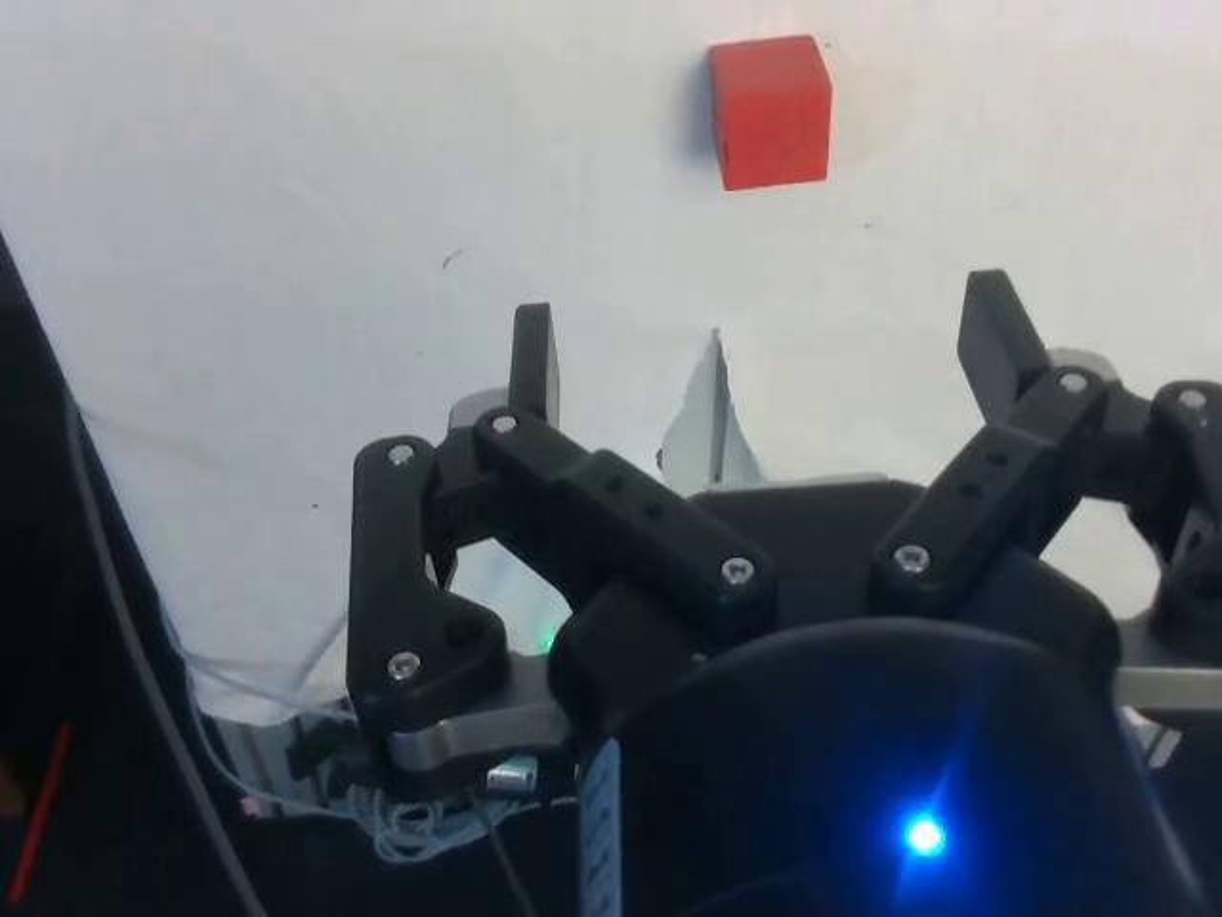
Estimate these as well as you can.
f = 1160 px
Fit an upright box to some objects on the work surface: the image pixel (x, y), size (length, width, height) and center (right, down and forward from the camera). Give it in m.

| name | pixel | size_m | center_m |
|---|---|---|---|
| red cube | [772, 96] | [0.050, 0.049, 0.056] | [0.073, -0.165, 0.552] |

